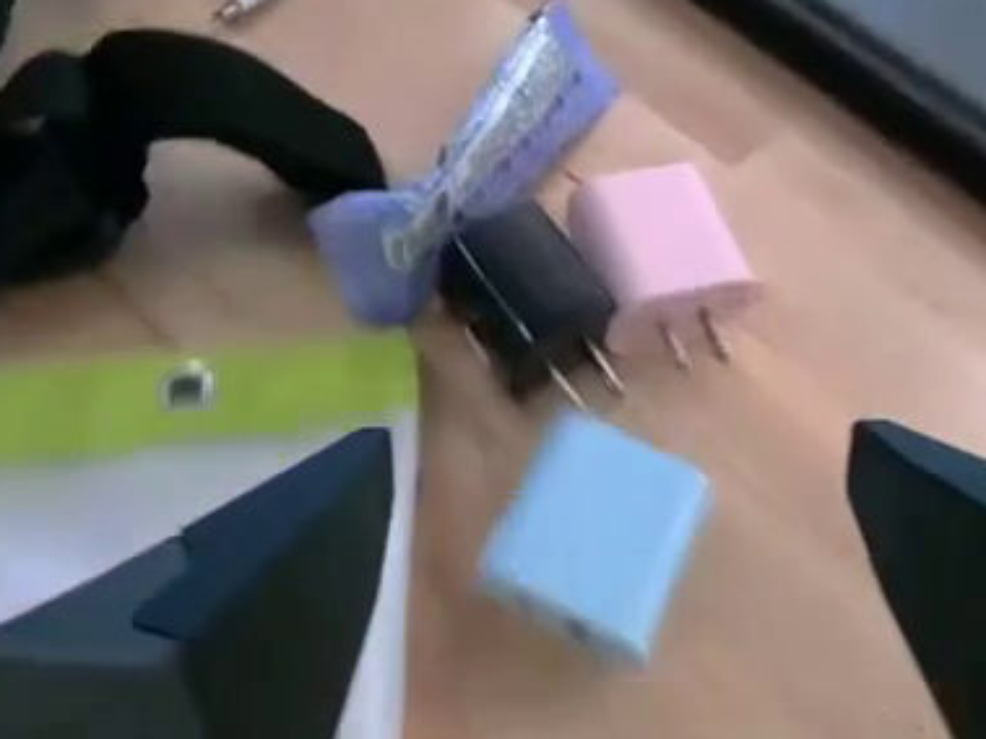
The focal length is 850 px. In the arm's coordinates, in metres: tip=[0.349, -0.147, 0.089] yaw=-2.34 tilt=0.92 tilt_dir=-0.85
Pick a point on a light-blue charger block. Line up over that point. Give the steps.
Light-blue charger block: at (602, 537)
Spot straight below the gripper: (559, 610)
Gap right in the picture ≈ 0.009 m
Gap up in the picture ≈ 0.015 m
Picture right, in the arm's axes = (cos(yaw), sin(yaw)) = (cos(-2.34), sin(-2.34)) = (-0.696, -0.718)
Picture up, in the arm's axes = (-sin(yaw), cos(yaw)) = (0.718, -0.696)
Move = gap right · picture right + gap up · picture up = 0.009 · (-0.696, -0.718) + 0.015 · (0.718, -0.696) = (0.005, -0.017) m
New position = tip + move = (0.349, -0.147) + (0.005, -0.017) = (0.354, -0.164) m
Distance to move = √(0.005² + (-0.017)²) = 0.018 m
Lined up to begin with (within 0.02 m)? 0.018 < 0.02, so yes
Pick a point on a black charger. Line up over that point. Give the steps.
Black charger: at (537, 303)
Spot straight below the gripper: (559, 610)
Gap right in the picture ≈ -0.007 m
Gap up in the picture ≈ 0.073 m
Picture right, in the arm's axes = (cos(yaw), sin(yaw)) = (cos(-2.34), sin(-2.34)) = (-0.696, -0.718)
Picture up, in the arm's axes = (-sin(yaw), cos(yaw)) = (0.718, -0.696)
Move = gap right · picture right + gap up · picture up = -0.007 · (-0.696, -0.718) + 0.073 · (0.718, -0.696) = (0.057, -0.046) m
New position = tip + move = (0.349, -0.147) + (0.057, -0.046) = (0.406, -0.193) m
Distance to move = √(0.057² + (-0.046)²) = 0.073 m
Lined up to begin with (within 0.02 m)? 0.073 ≥ 0.02, so no
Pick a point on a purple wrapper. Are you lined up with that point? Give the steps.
Purple wrapper: at (485, 139)
Spot straight below the gripper: (559, 610)
Gap right in the picture ≈ -0.023 m
Gap up in the picture ≈ 0.127 m
Picture right, in the arm's axes = (cos(yaw), sin(yaw)) = (cos(-2.34), sin(-2.34)) = (-0.696, -0.718)
Picture up, in the arm's axes = (-sin(yaw), cos(yaw)) = (0.718, -0.696)
Move = gap right · picture right + gap up · picture up = -0.023 · (-0.696, -0.718) + 0.127 · (0.718, -0.696) = (0.107, -0.072) m
New position = tip + move = (0.349, -0.147) + (0.107, -0.072) = (0.456, -0.219) m
Distance to move = √(0.107² + (-0.072)²) = 0.129 m
Lined up (within 0.02 m)? 0.129 ≥ 0.02, so no
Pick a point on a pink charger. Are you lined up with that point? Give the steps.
Pink charger: at (667, 251)
Spot straight below the gripper: (559, 610)
Gap right in the picture ≈ 0.028 m
Gap up in the picture ≈ 0.092 m
Picture right, in the arm's axes = (cos(yaw), sin(yaw)) = (cos(-2.34), sin(-2.34)) = (-0.696, -0.718)
Picture up, in the arm's axes = (-sin(yaw), cos(yaw)) = (0.718, -0.696)
Move = gap right · picture right + gap up · picture up = 0.028 · (-0.696, -0.718) + 0.092 · (0.718, -0.696) = (0.047, -0.084) m
New position = tip + move = (0.349, -0.147) + (0.047, -0.084) = (0.396, -0.231) m
Distance to move = √(0.047² + (-0.084)²) = 0.096 m
Lined up (within 0.02 m)? 0.096 ≥ 0.02, so no
